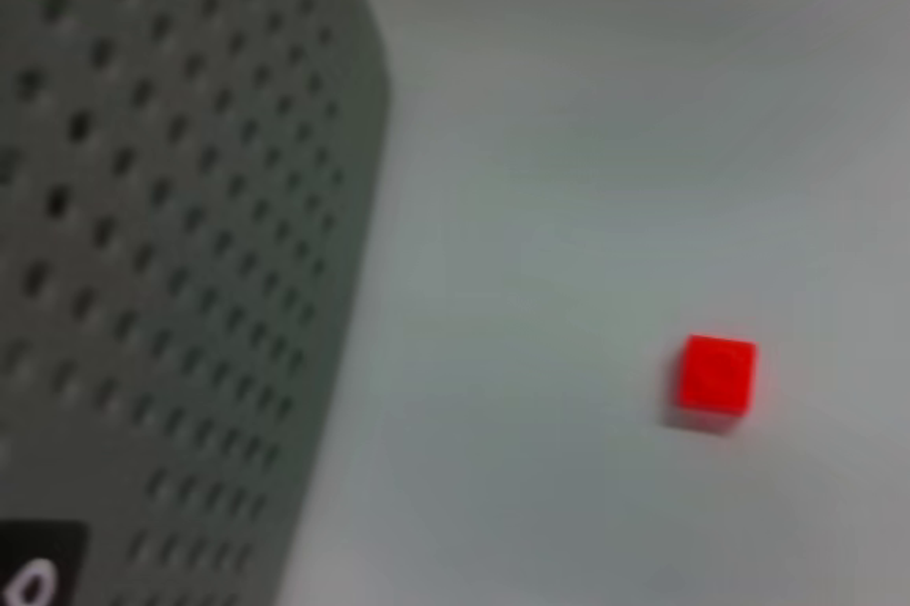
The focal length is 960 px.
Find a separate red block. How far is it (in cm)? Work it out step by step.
Location: (715, 367)
Edge pixels: (710, 412), (721, 339)
Span in the image = √((721 − 710)² + (412 − 339)²) = 74 px
True span ≈ 1.7 cm
Depth = focal length × true span / span in the image = 960 × 1.7 / 74 = 22.1 cm
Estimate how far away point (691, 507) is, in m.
0.219
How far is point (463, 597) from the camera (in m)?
0.222
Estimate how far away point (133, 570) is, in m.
0.152
